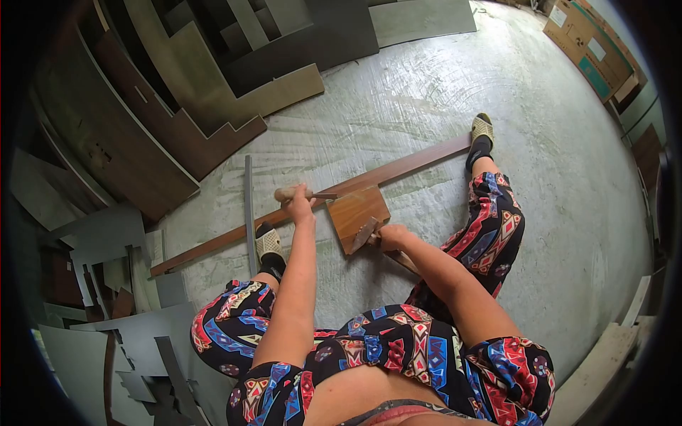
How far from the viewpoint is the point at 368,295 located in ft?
2.04

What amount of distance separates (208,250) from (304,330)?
63.1 cm

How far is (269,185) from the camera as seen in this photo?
74.8cm

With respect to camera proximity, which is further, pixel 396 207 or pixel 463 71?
pixel 463 71

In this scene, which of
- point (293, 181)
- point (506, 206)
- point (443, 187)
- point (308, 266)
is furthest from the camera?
point (293, 181)

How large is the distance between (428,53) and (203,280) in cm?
142.7

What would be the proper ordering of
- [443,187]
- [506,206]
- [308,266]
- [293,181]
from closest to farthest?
[506,206] → [308,266] → [443,187] → [293,181]

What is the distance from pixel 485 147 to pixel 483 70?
0.57m

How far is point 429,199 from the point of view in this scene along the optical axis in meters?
0.66

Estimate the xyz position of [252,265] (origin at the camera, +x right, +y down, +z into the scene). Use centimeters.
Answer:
(-29.5, 20.6, 65.5)

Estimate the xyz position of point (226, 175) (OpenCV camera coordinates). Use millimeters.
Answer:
(-470, -111, 790)

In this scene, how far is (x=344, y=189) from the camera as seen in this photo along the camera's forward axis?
683 millimetres

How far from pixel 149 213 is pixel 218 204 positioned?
534mm

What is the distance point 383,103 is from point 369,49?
0.33 meters

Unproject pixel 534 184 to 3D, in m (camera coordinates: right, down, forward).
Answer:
(0.771, -0.071, 0.619)

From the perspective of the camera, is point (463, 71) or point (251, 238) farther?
point (463, 71)

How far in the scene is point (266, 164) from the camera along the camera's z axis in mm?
771

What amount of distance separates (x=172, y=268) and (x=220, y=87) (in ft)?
2.63

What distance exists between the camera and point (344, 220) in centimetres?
65.7

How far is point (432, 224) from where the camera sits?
2.108ft

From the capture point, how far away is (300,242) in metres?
0.45

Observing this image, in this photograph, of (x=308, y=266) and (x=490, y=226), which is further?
(x=308, y=266)

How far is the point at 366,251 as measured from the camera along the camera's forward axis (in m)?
0.64
